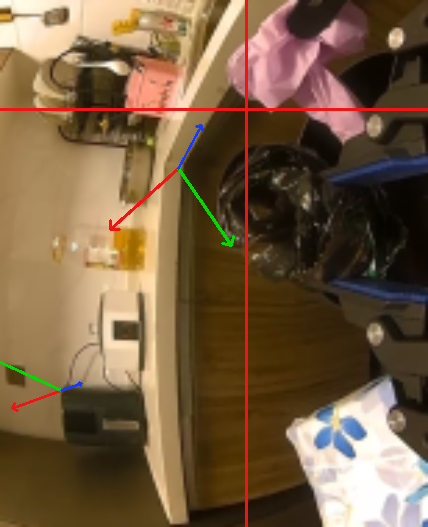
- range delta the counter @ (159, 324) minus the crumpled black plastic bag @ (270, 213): 21.7 in
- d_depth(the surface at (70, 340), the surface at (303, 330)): 11.4 in
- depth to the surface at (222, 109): 20.8 in
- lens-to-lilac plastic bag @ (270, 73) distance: 4.9 in
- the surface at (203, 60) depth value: 17.4 in
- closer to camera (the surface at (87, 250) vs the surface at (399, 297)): the surface at (399, 297)
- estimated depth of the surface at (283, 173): 4.3 in
